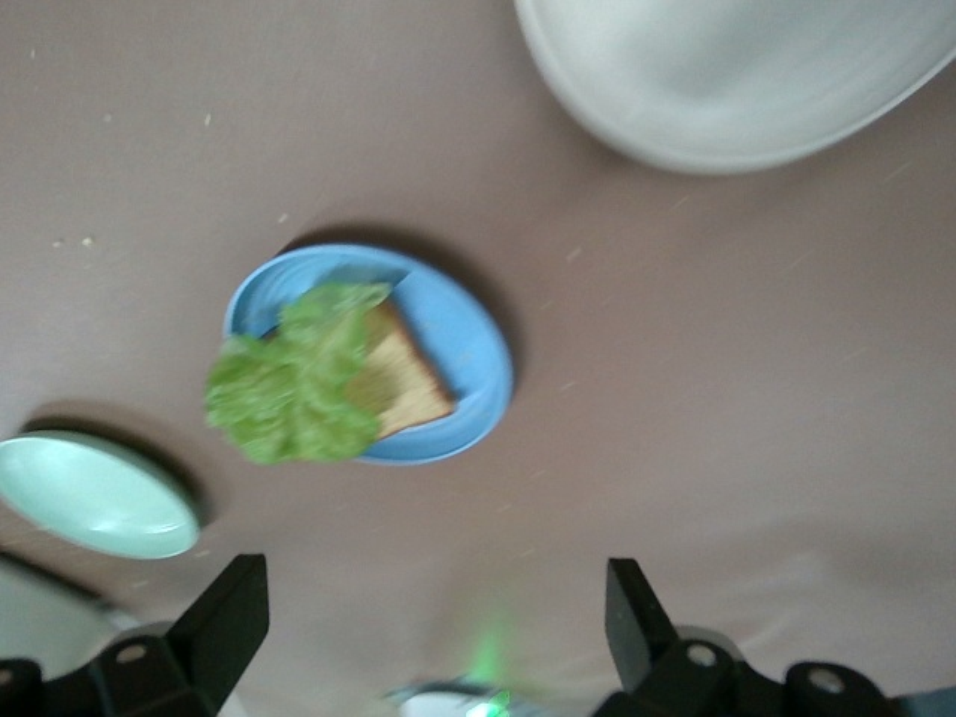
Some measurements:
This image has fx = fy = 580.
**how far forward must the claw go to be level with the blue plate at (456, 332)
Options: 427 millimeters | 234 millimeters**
234 millimeters

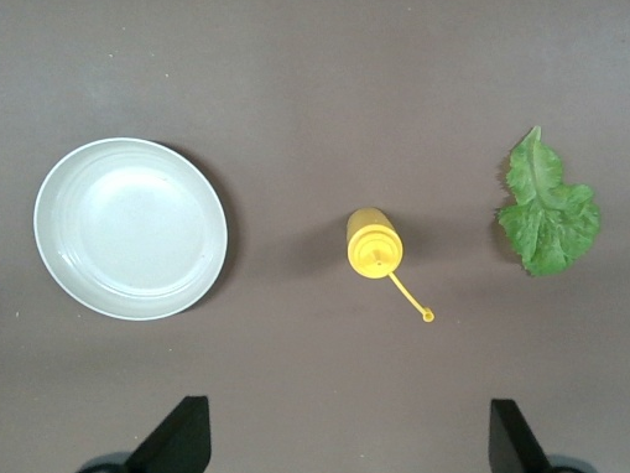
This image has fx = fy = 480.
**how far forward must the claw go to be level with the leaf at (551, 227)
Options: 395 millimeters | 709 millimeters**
395 millimeters

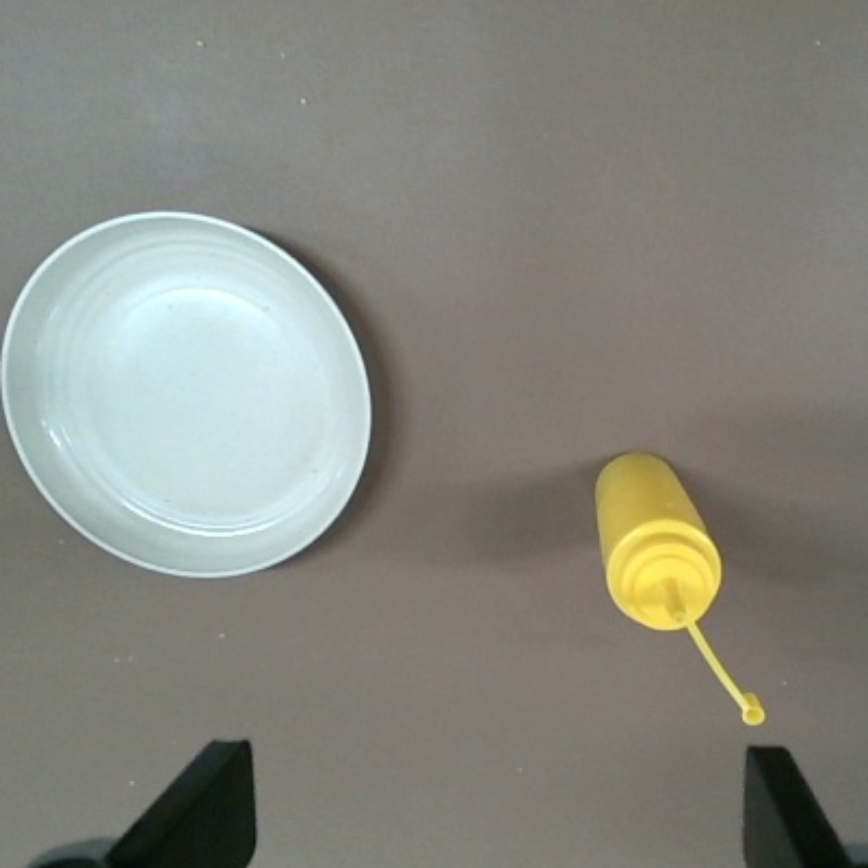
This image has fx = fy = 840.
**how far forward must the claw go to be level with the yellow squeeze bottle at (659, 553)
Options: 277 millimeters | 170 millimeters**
170 millimeters

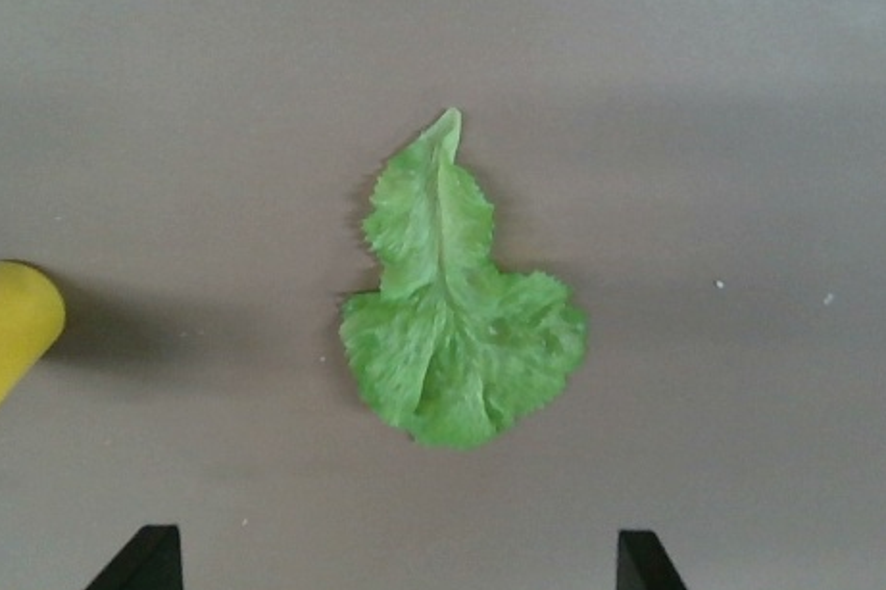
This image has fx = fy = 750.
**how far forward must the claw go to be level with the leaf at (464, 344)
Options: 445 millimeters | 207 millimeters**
207 millimeters

